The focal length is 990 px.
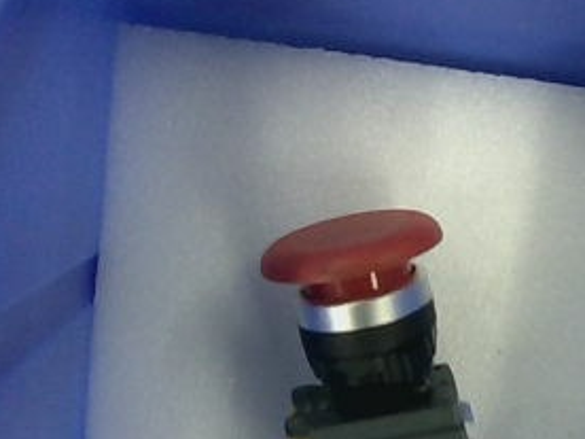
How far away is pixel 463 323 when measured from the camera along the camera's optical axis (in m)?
0.23

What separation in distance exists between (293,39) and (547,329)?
90mm

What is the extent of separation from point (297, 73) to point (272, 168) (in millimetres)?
22

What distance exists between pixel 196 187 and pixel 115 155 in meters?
0.02

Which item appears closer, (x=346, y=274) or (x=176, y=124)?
(x=346, y=274)

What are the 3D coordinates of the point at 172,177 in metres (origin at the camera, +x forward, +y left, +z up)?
(0.229, 0.027, 0.010)

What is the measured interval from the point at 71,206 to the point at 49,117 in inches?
1.01

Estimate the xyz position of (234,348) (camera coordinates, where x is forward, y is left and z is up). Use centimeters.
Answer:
(23.3, 1.4, -3.0)

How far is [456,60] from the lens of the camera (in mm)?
220

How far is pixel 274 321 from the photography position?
232 mm

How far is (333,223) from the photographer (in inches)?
8.74

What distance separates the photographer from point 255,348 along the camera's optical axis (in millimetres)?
233

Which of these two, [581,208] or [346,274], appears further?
[581,208]

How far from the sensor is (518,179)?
22.5 centimetres

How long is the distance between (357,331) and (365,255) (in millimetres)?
16

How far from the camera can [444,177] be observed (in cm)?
22.6

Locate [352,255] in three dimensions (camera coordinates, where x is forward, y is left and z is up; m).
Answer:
(0.197, -0.012, -0.007)

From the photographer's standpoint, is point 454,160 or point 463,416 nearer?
point 463,416

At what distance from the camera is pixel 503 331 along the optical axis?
0.23 m

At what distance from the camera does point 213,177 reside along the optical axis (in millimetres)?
228

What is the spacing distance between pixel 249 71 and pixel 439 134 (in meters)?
0.04
